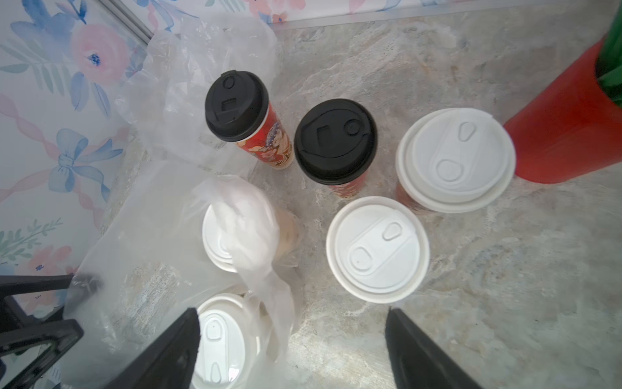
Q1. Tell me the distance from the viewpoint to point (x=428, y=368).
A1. 6.8 cm

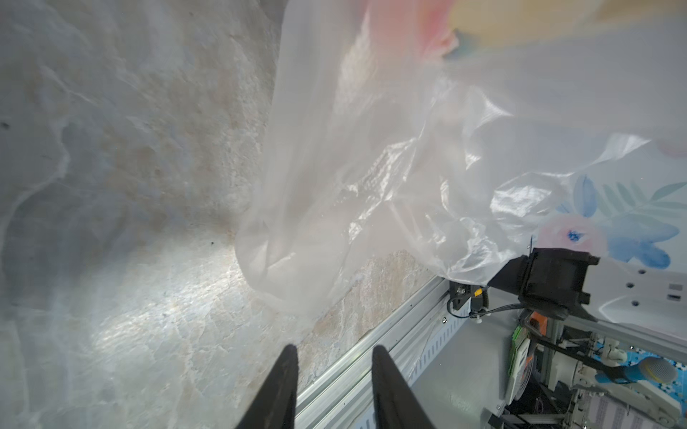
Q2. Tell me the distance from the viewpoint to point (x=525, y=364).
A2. 71.7 cm

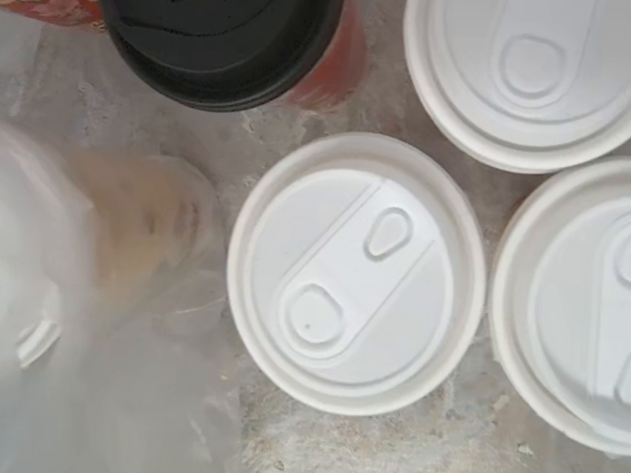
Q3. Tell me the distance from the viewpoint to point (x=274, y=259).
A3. 20.6 cm

